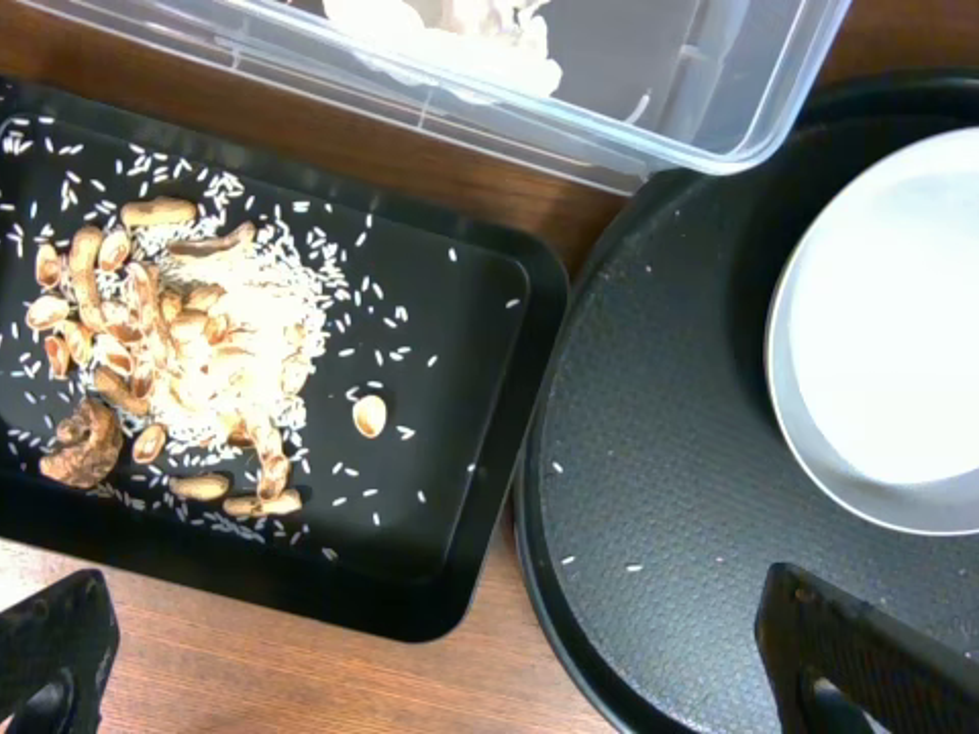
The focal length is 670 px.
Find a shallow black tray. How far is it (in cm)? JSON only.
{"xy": [370, 573], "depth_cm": 33.1}
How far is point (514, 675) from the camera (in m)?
0.344
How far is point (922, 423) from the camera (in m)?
0.324
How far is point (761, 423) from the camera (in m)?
0.324
